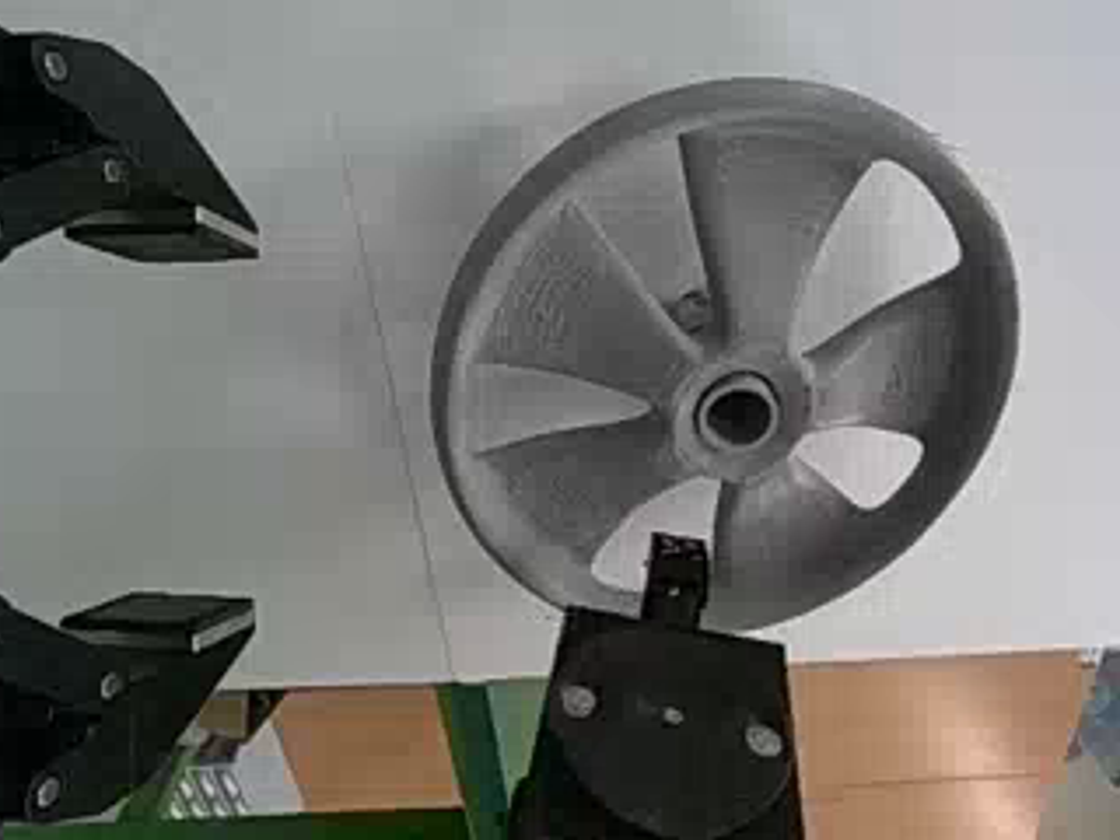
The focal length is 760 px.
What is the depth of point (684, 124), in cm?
28.7
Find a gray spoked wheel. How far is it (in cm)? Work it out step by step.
Position in the image: (554, 309)
Endpoints: (445, 308), (1006, 392)
Apparent span = sqrt((1006 - 445)^2 + (392 - 308)^2) = 567 px
Real span: about 27.8 cm
Distance from the camera = focal length * real span / apparent span = 760 * 27.8 / 567 = 37.3 cm
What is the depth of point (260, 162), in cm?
41.1
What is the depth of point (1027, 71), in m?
0.39
